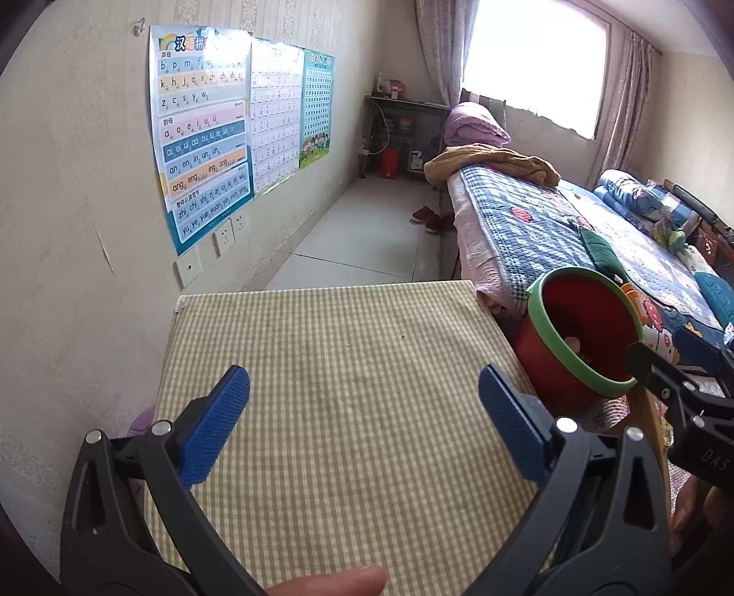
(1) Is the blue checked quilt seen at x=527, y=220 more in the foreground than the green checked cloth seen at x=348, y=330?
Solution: nope
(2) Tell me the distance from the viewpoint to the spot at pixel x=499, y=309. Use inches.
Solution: About 19.4 inches.
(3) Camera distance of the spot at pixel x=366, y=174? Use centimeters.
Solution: It's 239.6 centimeters away.
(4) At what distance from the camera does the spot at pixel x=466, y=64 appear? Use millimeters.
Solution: 1823 millimeters from the camera.
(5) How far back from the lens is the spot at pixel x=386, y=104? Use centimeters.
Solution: 209.6 centimeters or so.
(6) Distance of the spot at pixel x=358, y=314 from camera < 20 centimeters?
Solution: nope
